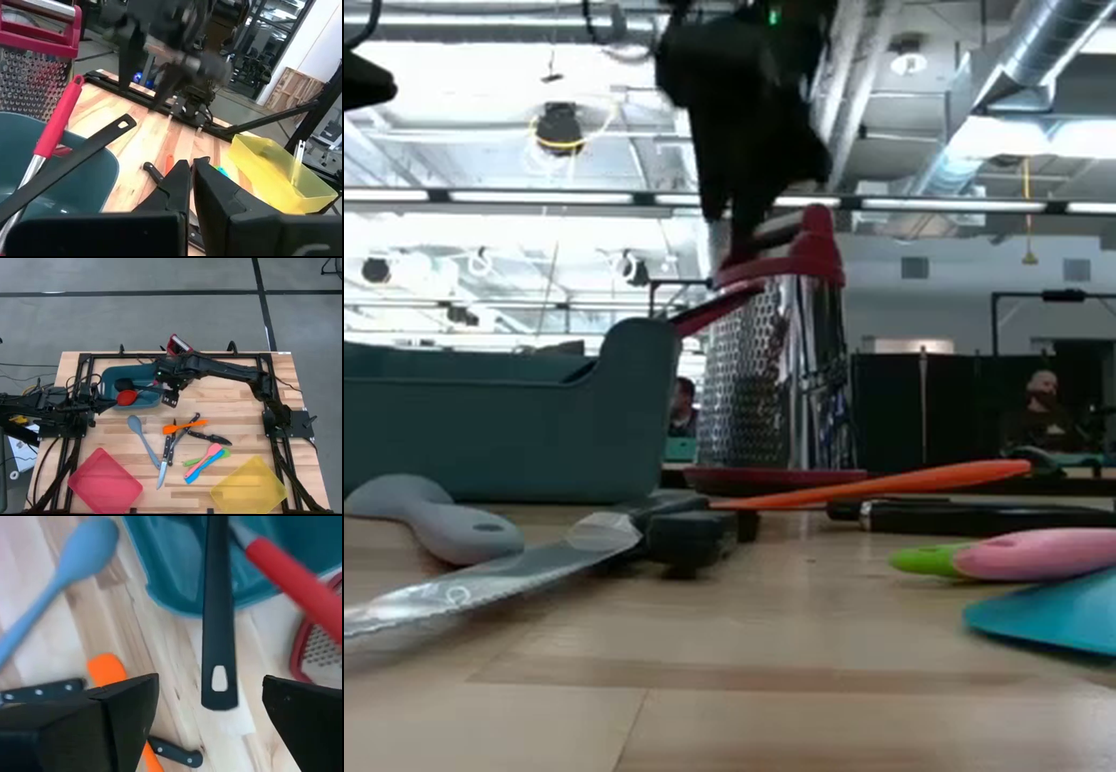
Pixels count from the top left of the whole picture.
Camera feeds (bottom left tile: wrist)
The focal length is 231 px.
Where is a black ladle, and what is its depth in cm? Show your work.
Location: (214, 608)
Endpoints: (202, 613), (233, 613)
Span in the image = 233 - 202 = 31 px
Real span ≈ 2.1 cm
Depth = focal length × real span / span in the image = 231 × 2.1 / 31 = 15.6 cm
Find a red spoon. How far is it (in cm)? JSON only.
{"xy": [306, 590], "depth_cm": 14.4}
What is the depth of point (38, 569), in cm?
28.6
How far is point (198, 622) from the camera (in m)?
0.291
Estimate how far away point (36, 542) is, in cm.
28.5
